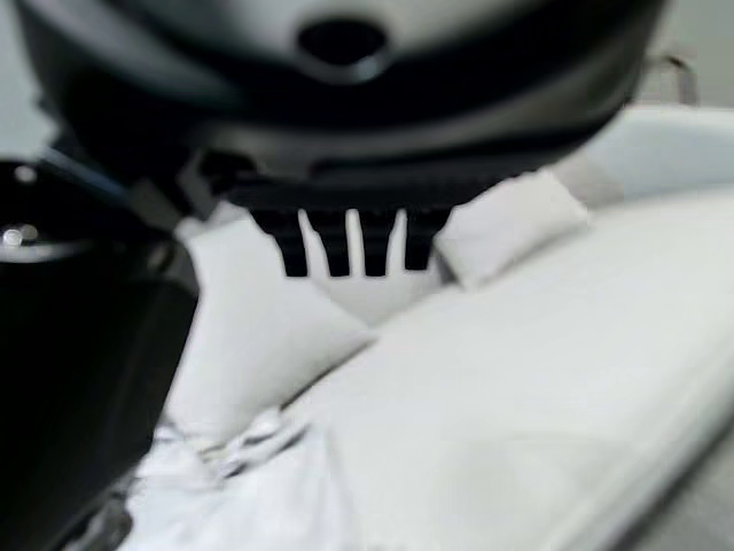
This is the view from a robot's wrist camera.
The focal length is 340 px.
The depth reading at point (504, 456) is 33 centimetres.
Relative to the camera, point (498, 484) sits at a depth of 31 centimetres.
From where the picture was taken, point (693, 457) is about 35 centimetres away.
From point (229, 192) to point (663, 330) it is 53 centimetres.
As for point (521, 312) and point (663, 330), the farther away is point (521, 312).
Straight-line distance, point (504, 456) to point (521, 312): 30 centimetres.
